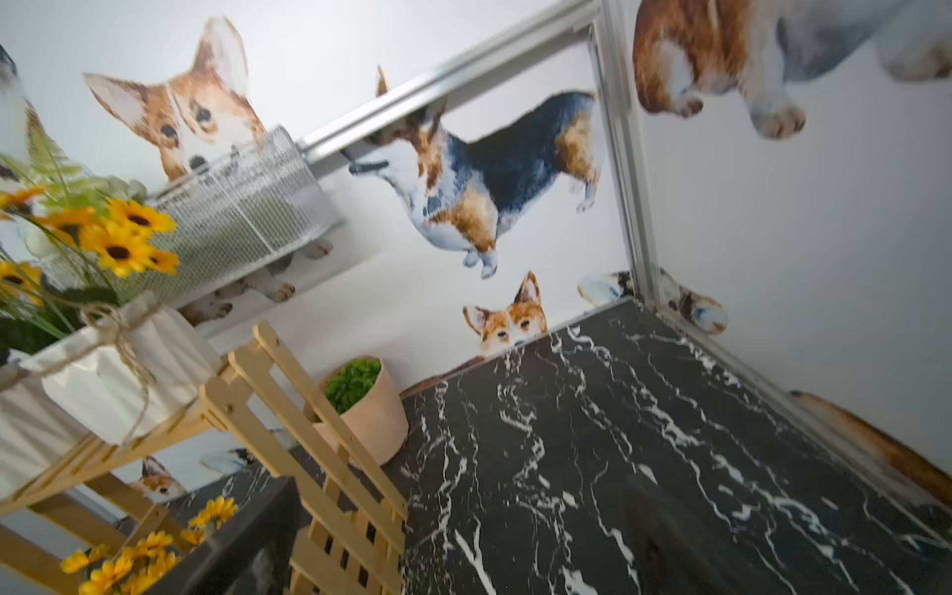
With x increasing rightward, is the step dx from the image centre to the white pot seen at [94, 387] positive? No.
Where should a highlight box go to cover the white pot seen at [94, 387], right or left? Left.
